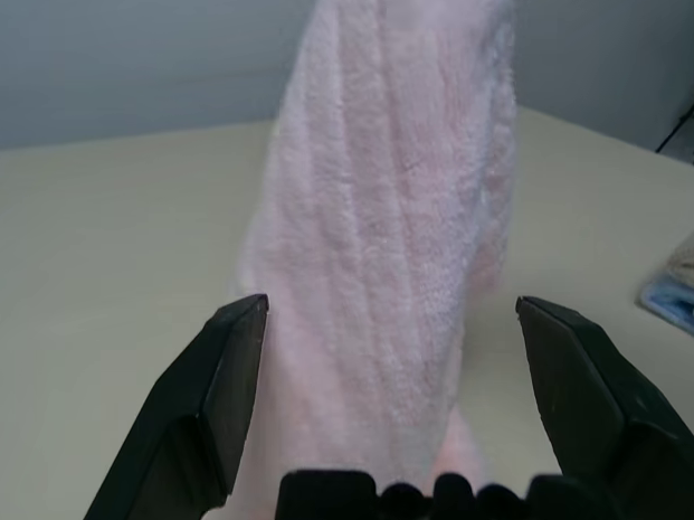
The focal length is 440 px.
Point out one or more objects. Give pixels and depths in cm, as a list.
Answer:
- hanging towel (396, 273): 14.9 cm

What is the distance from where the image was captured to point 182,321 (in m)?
0.384

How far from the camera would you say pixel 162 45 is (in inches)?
40.73

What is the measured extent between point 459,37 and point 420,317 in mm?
95

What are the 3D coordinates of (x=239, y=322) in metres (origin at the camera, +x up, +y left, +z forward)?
(-0.015, 0.025, 0.102)

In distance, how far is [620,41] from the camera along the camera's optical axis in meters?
1.432

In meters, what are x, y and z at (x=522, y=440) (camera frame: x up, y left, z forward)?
(-0.115, -0.112, 0.276)

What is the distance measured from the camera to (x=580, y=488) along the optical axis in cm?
6.0

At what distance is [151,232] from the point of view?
0.526 m

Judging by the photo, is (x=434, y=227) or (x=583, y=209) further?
(x=583, y=209)

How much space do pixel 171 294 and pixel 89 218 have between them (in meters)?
0.233

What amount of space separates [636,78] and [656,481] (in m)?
1.898

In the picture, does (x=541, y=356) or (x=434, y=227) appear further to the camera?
(x=434, y=227)

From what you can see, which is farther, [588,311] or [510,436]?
[588,311]

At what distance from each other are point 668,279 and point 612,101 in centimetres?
149.8

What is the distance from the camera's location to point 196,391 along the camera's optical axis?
7.8 centimetres

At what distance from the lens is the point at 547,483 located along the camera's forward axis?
6.2 cm

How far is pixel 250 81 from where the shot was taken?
1.133 metres
